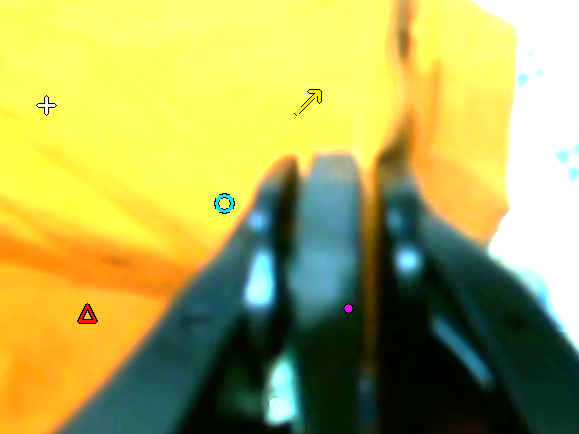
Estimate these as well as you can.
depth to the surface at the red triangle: 5.9 inches
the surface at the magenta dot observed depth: 3.6 inches
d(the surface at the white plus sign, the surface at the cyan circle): 1.6 inches
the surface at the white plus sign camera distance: 6.0 inches
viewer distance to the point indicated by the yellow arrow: 5.8 inches
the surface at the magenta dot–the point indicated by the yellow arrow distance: 2.6 inches
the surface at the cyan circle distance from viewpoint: 5.8 inches
